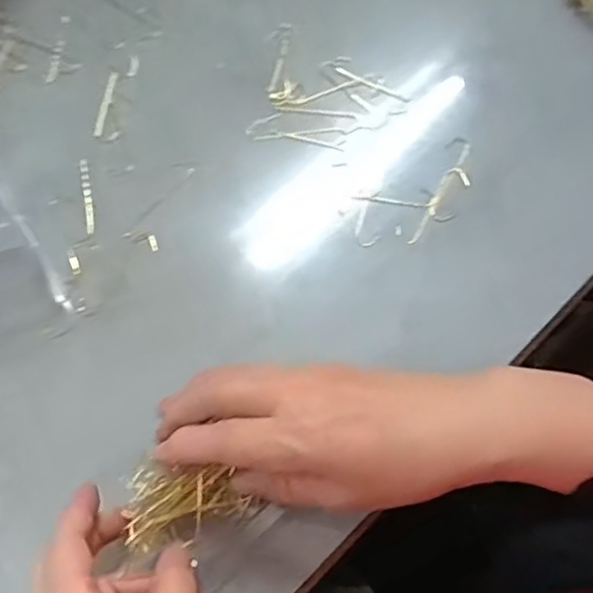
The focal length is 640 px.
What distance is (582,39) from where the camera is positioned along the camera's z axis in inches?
18.43

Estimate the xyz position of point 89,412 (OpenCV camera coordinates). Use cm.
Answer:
(-11.8, 6.7, 36.3)

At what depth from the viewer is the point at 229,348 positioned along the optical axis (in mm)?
376

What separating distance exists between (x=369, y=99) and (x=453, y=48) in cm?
6.8

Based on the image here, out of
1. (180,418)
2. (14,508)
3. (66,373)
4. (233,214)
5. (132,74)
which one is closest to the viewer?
(180,418)

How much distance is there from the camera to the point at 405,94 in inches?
17.57

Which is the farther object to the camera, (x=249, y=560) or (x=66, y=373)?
(x=66, y=373)

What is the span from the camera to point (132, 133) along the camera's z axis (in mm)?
441

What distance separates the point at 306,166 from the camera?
426 mm

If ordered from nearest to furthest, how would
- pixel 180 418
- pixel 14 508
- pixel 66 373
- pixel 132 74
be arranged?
pixel 180 418
pixel 14 508
pixel 66 373
pixel 132 74

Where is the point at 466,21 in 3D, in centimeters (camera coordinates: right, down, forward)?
(11.8, -18.6, 47.4)

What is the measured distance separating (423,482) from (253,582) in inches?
4.35

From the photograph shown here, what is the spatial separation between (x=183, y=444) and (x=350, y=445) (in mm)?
79

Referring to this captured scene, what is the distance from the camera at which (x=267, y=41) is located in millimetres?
472

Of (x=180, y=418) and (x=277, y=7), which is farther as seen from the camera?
(x=277, y=7)

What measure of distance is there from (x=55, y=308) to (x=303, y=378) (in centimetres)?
17.5

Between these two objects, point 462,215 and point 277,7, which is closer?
point 462,215

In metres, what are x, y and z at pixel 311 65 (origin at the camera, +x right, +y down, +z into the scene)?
(0.010, -0.153, 0.462)

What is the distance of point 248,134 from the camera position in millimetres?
439

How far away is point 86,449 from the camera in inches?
13.94

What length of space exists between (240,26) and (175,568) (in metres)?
0.372

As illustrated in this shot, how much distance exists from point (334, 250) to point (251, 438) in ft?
0.505

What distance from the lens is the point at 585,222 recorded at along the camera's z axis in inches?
15.67
